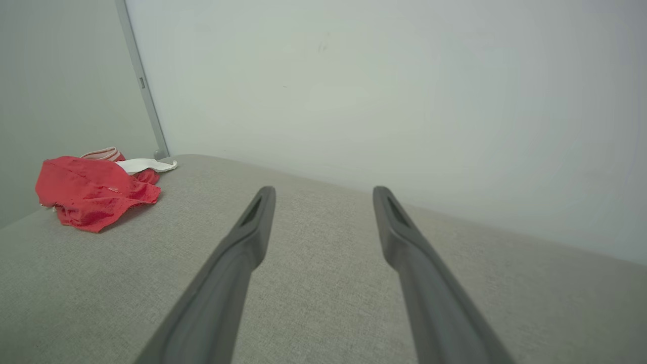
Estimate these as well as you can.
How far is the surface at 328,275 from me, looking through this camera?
Maybe 289 millimeters.

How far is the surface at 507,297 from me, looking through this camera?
Maybe 265 millimeters.

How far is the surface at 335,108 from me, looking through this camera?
Maybe 592 millimeters.

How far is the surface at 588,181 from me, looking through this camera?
Maybe 425 millimeters.

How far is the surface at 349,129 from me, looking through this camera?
Maybe 598 millimeters.

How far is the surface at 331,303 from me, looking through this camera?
Maybe 258 millimeters.

